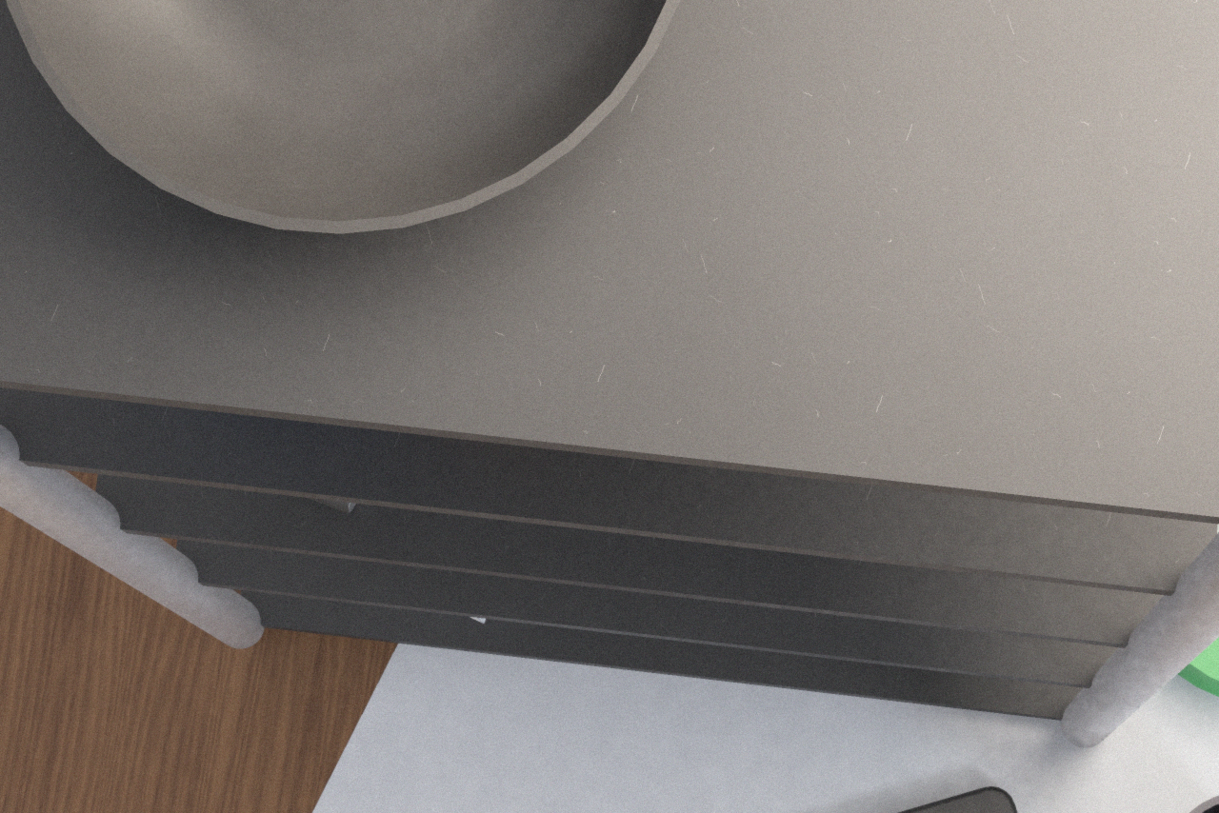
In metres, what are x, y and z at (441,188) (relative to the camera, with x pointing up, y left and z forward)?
(0.052, 0.040, 0.848)

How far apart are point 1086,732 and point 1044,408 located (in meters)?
0.556

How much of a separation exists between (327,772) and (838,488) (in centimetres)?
51.5

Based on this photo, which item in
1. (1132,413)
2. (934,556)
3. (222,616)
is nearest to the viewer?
(1132,413)

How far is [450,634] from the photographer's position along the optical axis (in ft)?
4.830

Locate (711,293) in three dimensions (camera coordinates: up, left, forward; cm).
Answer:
(2.8, -2.5, 86.9)

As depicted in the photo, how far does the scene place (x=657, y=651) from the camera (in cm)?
146.6

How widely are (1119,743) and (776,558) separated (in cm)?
34.7

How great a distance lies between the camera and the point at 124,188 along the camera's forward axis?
882mm

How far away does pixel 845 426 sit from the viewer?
0.862 meters

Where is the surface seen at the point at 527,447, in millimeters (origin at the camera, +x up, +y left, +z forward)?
(-12, 24, 1020)

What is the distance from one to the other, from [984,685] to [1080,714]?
9.4 centimetres

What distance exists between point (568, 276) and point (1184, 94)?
6.19 inches

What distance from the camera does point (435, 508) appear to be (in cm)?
102.2

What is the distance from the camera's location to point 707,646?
146.5cm

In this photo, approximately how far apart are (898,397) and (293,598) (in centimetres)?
65.3

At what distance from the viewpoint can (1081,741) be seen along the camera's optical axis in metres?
1.434

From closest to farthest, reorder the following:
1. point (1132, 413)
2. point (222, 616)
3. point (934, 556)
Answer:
point (1132, 413) < point (934, 556) < point (222, 616)

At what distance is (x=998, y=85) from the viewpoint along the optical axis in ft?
2.867

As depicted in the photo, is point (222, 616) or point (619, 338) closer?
point (619, 338)

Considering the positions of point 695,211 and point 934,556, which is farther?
point 934,556

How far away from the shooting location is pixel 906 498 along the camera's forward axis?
1011 mm

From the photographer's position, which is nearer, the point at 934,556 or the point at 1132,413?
the point at 1132,413
